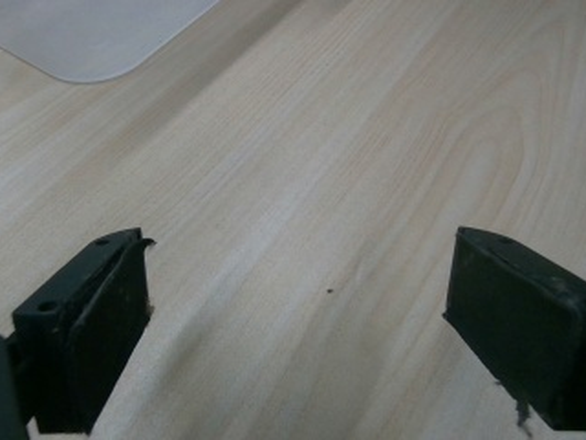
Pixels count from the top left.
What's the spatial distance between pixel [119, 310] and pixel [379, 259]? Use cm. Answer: roughly 8.6 centimetres
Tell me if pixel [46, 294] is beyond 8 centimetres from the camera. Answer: No.
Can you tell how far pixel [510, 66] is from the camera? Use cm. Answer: 19.0 centimetres or so.
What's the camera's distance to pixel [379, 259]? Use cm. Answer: 13.4 centimetres from the camera.
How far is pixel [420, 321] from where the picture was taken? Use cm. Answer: Estimated at 12.4 centimetres.
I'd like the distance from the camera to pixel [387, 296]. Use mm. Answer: About 128 millimetres.
